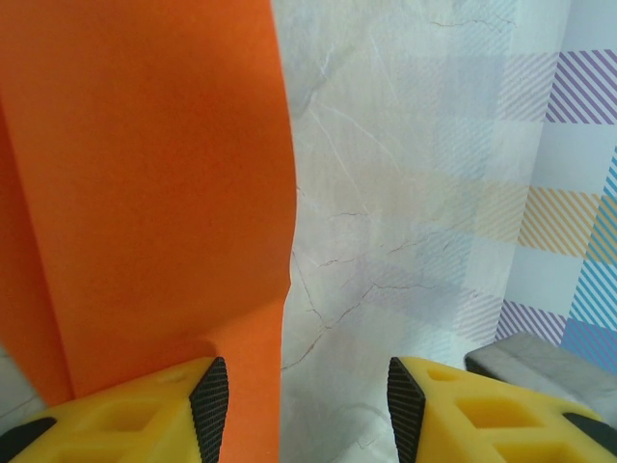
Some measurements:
**Tell me the distance from the camera to the orange paper at 144,174. Roughly is fine. Write numbers in words.**
Seventy millimetres

**Tell me the distance from the camera to the spot at 475,169. Roughly is fine. Write numbers in words.**
Two hundred fifty-five millimetres

**Tell me the distance from the camera to the spot at 434,145. Roughly is fine. Write numbers in words.**
One hundred eighty-six millimetres

**Tell me the distance from the camera to the spot at 213,340. Roughly is fine. Write numbers in words.**
Ninety-two millimetres

**Tell me the distance from the camera to the spot at 272,13. Roughly is fine. Write numbers in words.**
Eighty-six millimetres

